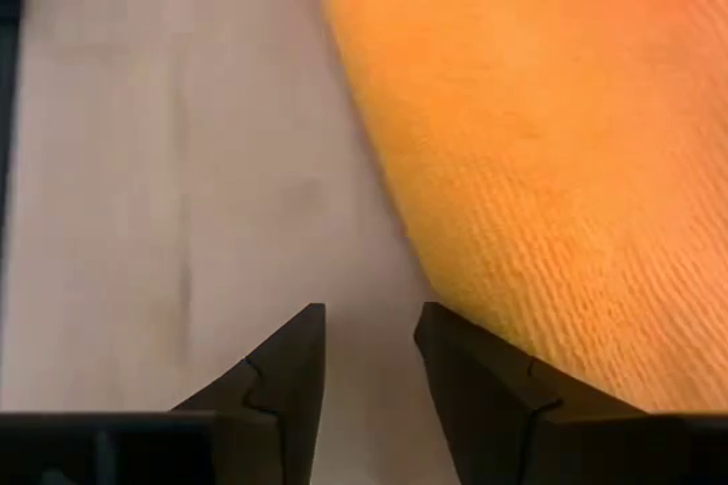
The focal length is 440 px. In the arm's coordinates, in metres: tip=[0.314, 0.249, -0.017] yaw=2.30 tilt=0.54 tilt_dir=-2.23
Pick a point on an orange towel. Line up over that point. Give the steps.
Orange towel: pixel (569, 115)
Spot straight below the gripper: (383, 319)
Gap right in the image ≈ 0.043 m
Gap up in the image ≈ 0.046 m
Image right, in the arm's axes = (cos(yaw), sin(yaw)) = (cos(2.30), sin(2.30)) = (-0.666, 0.746)
Image up, in the arm's axes = (-sin(yaw), cos(yaw)) = (-0.746, -0.666)
Move = gap right × image right + gap up × image up = 0.043 × (-0.666, 0.746) + 0.046 × (-0.746, -0.666) = (-0.063, 0.001) m
Goal = tip + move = (0.314, 0.249) + (-0.063, 0.001) = (0.251, 0.250) m
Length of the move = √((-0.063)² + 0.001²) = 0.063 m
Lined up already (within 0.02 m)? 0.063 ≥ 0.02, so no
